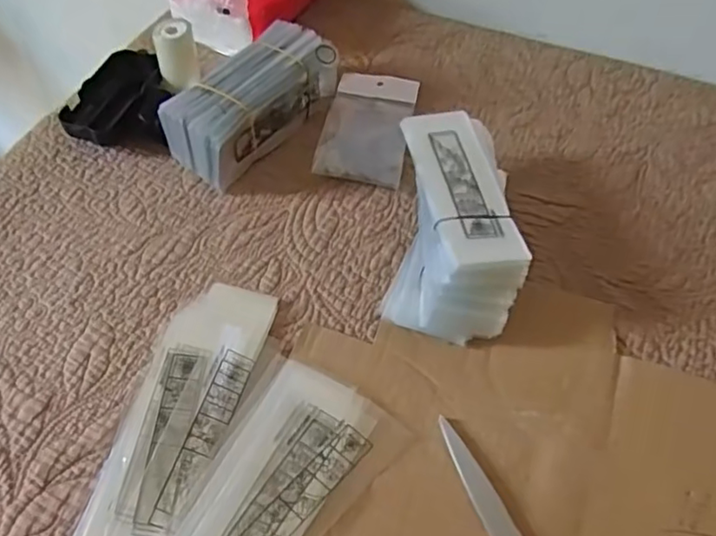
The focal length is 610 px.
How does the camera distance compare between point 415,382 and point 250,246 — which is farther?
point 250,246

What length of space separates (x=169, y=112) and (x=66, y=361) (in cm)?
20.4

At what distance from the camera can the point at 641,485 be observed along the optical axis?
35.7 cm

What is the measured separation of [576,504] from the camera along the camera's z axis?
1.138 feet

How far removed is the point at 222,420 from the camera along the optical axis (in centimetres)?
35.2

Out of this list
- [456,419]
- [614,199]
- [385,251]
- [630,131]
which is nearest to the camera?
[456,419]

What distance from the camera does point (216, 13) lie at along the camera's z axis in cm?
56.4

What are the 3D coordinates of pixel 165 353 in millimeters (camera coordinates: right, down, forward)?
(-123, 54, 375)

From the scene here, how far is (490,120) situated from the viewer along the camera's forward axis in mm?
556

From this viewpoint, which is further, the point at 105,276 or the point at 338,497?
the point at 105,276

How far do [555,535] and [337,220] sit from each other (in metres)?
0.257

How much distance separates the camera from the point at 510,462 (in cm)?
35.7

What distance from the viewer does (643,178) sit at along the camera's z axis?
520 mm

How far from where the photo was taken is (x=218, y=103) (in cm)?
46.5

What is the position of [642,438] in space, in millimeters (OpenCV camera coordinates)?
(165, 101, 374)

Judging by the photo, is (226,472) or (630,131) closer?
(226,472)

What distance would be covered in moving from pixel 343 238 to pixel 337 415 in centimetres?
14.7

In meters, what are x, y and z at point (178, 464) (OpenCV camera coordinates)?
(-0.102, 0.111, 0.331)

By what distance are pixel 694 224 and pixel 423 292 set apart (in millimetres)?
228

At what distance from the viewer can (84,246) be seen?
438mm

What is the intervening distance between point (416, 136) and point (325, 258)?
112 millimetres

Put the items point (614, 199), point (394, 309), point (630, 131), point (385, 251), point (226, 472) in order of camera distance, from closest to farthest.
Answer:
point (226, 472)
point (394, 309)
point (385, 251)
point (614, 199)
point (630, 131)

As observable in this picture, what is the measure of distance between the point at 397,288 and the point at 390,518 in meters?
0.153
